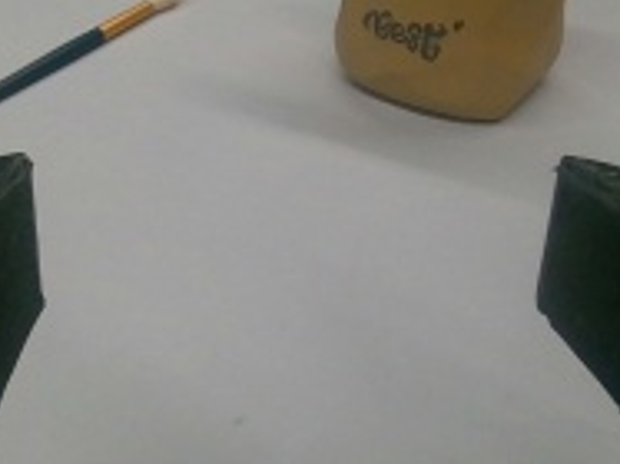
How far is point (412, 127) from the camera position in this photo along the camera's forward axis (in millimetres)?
268

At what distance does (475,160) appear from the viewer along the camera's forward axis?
25.2cm

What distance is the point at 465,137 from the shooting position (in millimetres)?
262

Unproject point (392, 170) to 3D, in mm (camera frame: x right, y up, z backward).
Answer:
(27, 21, -248)

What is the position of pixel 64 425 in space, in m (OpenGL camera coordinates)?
(-0.060, -0.047, -0.173)

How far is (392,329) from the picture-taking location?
196 millimetres

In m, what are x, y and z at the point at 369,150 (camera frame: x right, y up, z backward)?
(0.020, 0.029, -0.258)

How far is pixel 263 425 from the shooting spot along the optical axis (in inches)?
6.84

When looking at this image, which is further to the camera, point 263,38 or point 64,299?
point 263,38

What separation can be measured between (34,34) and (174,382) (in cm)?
22.9

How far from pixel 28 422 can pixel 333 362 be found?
0.077 m

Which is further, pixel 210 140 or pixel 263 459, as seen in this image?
pixel 210 140

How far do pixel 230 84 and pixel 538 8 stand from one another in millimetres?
121

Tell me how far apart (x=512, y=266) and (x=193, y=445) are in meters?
0.103

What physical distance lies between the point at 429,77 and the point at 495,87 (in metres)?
0.023

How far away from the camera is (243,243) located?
22.1 centimetres

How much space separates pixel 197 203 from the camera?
236 mm

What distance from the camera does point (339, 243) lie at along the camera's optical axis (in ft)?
0.725

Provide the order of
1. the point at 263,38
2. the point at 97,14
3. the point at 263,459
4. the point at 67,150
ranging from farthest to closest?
the point at 97,14 > the point at 263,38 > the point at 67,150 > the point at 263,459

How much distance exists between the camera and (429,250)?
219 millimetres

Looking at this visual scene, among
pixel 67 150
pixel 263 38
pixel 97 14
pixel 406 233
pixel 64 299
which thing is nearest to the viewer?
pixel 64 299

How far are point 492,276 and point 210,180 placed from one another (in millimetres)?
96
